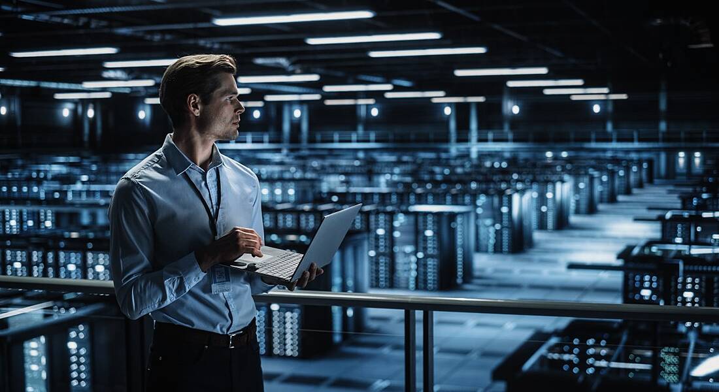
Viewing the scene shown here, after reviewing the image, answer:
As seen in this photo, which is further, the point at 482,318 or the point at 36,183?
the point at 36,183

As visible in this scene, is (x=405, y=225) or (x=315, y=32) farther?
(x=315, y=32)

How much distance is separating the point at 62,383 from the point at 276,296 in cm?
112

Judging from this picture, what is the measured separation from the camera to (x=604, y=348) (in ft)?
8.51

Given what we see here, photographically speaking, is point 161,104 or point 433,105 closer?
point 161,104

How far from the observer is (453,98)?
39.5m

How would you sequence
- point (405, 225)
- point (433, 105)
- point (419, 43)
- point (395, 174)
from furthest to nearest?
point (433, 105) > point (395, 174) > point (419, 43) > point (405, 225)

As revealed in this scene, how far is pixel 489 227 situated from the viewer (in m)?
18.0

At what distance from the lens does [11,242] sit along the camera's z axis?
1083 centimetres

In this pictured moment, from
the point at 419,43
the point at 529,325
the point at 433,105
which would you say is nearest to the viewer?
the point at 529,325

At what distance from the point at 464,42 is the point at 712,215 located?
8.69 meters

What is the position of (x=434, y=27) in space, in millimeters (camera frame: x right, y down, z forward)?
(1423, -3185, 14672)

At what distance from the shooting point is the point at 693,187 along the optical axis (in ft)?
60.0

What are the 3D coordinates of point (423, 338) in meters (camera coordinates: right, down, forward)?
(0.23, 0.51, 2.78)

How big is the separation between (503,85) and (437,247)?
2587cm

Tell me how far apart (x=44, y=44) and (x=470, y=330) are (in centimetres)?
1294

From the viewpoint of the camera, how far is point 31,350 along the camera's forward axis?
3301 millimetres

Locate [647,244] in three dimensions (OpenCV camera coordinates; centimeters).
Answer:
(397, 67, 1073)

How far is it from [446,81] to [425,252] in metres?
23.2

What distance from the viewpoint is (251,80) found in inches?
896

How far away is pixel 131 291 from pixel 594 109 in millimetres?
36644

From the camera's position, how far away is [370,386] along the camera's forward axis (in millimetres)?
3080

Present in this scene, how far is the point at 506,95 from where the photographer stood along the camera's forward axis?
125 feet
